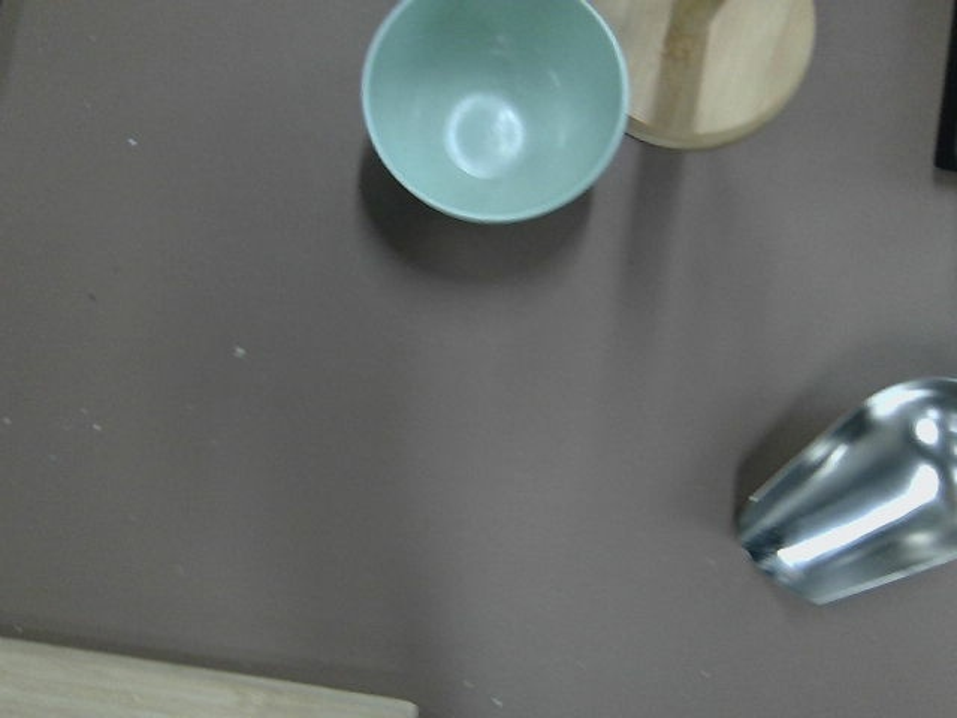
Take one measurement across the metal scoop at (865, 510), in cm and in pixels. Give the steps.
Physical size ≈ 9.0 cm
Edges: (836, 424), (889, 581)
Size in pixels = sqrt((889 - 836)^2 + (581 - 424)^2) = 166 px
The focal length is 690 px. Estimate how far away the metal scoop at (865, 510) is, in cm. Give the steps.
Depth = focal length * physical size / size in pixels = 690 * 9.0 / 166 = 37.4 cm
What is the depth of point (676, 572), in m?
0.393
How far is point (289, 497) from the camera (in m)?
0.390
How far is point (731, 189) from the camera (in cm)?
40.8
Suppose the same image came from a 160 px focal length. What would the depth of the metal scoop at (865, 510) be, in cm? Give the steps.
Depth = focal length * physical size / size in pixels = 160 * 9.0 / 166 = 8.7 cm
